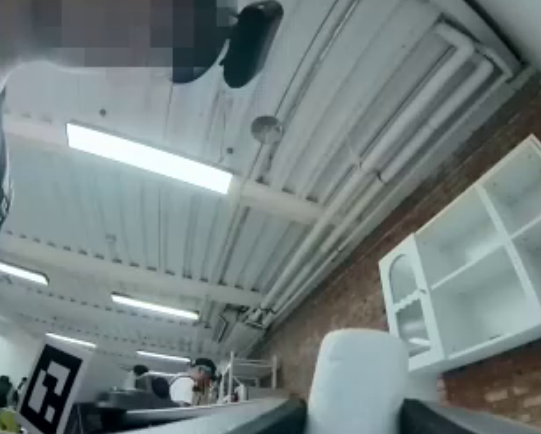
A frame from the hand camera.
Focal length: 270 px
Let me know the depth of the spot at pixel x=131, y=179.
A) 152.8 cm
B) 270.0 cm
B) 270.0 cm

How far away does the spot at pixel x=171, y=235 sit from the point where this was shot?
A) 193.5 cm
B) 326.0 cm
B) 326.0 cm

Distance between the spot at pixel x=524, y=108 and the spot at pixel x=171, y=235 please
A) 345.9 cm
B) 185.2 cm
A) 345.9 cm

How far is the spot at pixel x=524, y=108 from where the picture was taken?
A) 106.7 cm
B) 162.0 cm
A) 106.7 cm

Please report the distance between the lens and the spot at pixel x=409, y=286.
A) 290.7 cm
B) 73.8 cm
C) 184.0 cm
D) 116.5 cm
D) 116.5 cm

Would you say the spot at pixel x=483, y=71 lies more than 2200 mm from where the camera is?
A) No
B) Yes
A) No

